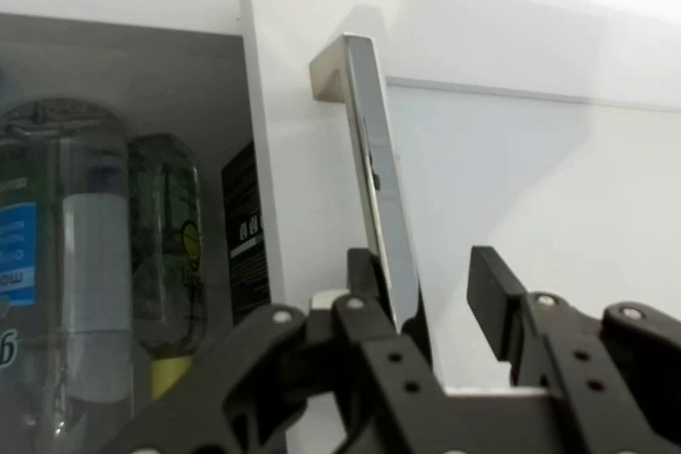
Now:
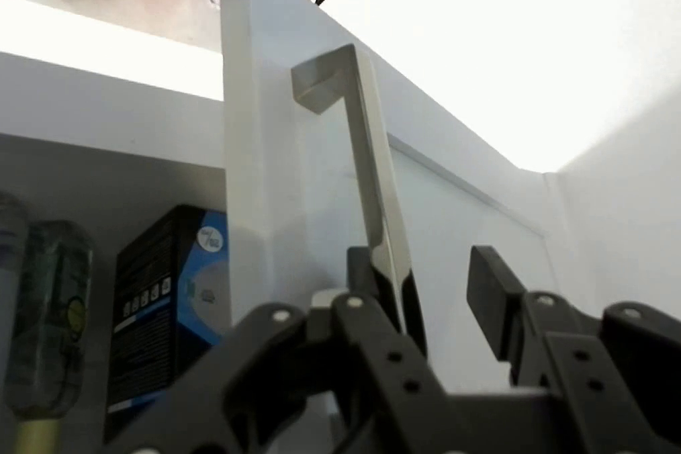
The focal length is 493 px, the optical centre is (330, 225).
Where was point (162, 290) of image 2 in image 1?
hidden
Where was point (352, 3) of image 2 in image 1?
out of view
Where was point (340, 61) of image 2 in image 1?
moved
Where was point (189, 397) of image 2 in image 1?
on the gripper
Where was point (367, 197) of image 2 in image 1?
moved
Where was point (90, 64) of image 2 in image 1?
out of view
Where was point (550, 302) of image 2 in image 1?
on the gripper
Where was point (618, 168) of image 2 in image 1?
out of view
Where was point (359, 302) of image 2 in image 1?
on the gripper
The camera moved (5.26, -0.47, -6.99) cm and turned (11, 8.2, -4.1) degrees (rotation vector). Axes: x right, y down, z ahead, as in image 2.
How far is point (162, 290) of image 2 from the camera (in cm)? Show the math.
Match in image 1: hidden, so can't triangulate
Estimated depth: about 36.6 cm
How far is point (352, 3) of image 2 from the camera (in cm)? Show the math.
Match in image 1: out of view, so can't triangulate
Estimated depth: about 82.5 cm
